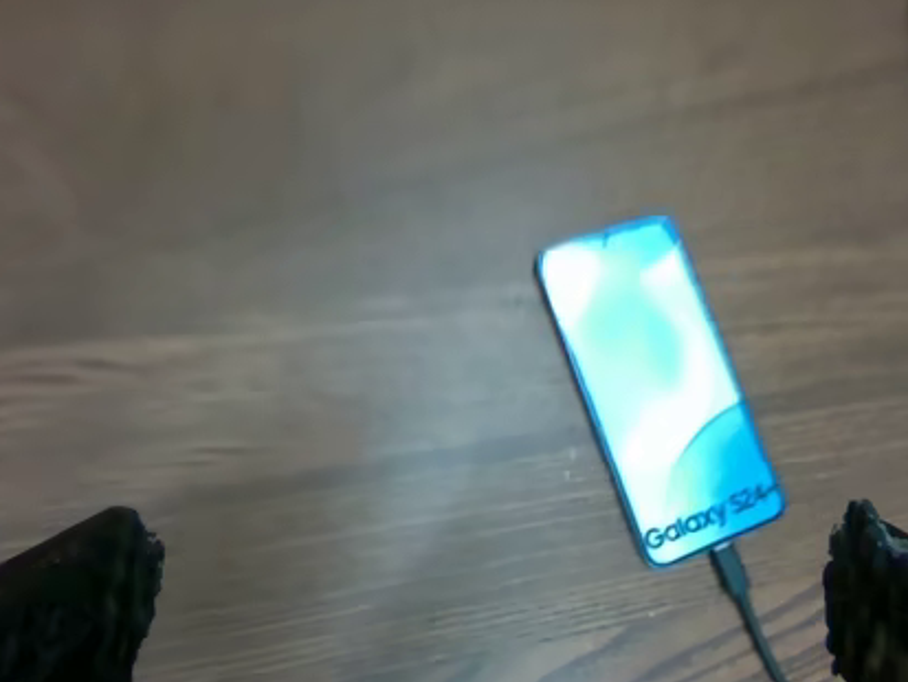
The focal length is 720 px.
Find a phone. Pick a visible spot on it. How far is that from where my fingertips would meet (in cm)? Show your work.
Where the fingertips would meet: pixel (493, 548), depth ~ 9.5 cm
Phone: pixel (654, 370), depth ~ 34.5 cm
Ahead = object depth - fingertip depth = 34.5 - 9.5 = 25.0 cm
Right of the fingertips ~ 7.5 cm
Down from the fingertips ~ 0.2 cm
Straight-line distance = sqrt(ahead**2 + right**2 + down**2) = sqrt(25.0**2 + 7.5**2 + 0.2**2) = 26.1 cm
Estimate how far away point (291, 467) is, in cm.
31.2
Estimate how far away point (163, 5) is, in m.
0.354
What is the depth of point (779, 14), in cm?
42.2
